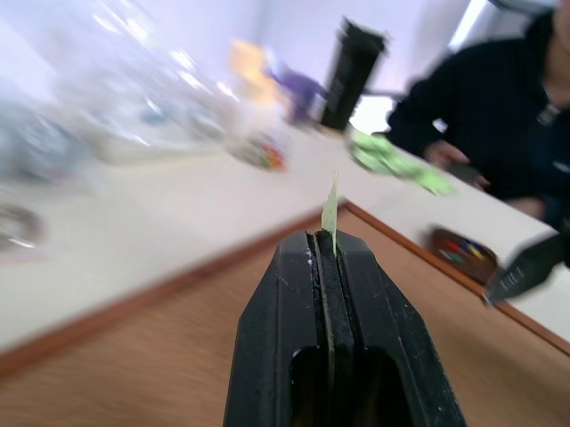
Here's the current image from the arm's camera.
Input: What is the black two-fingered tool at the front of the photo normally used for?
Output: It is used to grasp and hold objects so a robot can move them.
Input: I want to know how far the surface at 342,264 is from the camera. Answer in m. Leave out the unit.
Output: 0.073
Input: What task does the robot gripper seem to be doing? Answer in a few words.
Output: Gripping a small, thin pale green piece
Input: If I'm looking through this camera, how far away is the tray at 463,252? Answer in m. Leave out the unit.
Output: 0.422
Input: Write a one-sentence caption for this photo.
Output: A black gripper pinches a pale green sliver above a brown work surface, with a blurry person and assorted items in the background.
